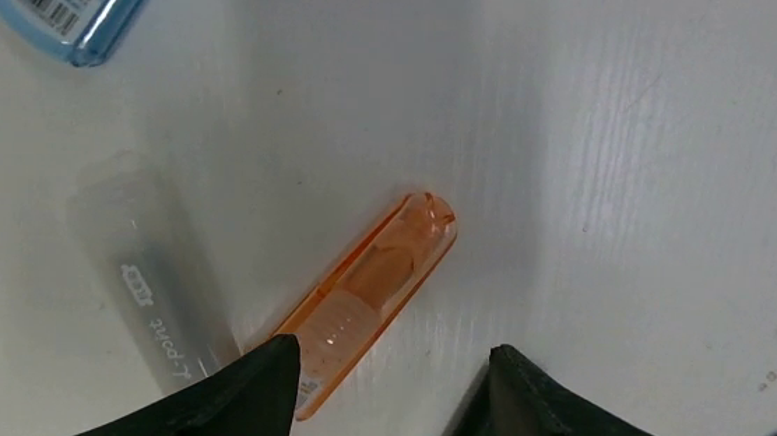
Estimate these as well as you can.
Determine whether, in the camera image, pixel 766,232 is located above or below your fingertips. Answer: Above
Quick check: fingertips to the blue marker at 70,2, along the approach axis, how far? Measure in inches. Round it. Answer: 2in
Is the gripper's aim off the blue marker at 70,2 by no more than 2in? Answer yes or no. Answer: No
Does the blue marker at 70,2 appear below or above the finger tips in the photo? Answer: Above
